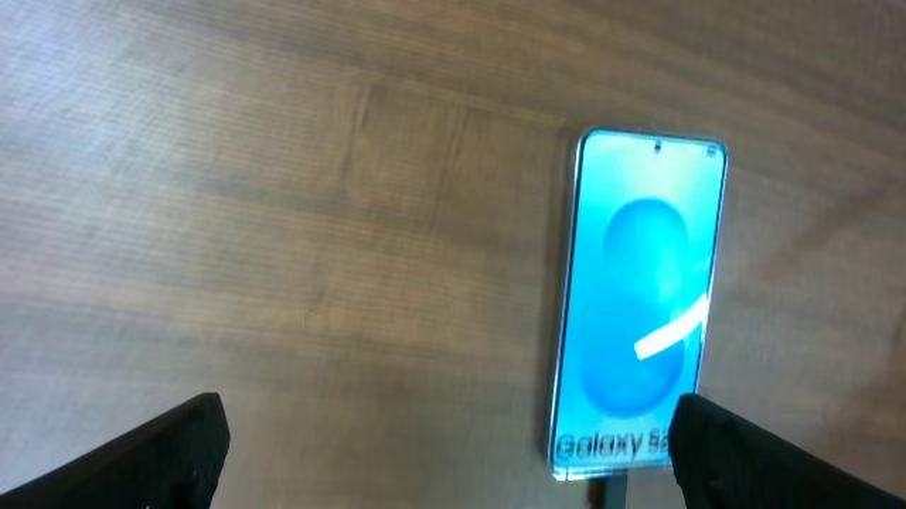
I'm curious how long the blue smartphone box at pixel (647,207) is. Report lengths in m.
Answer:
0.147
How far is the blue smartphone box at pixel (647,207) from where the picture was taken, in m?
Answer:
0.190
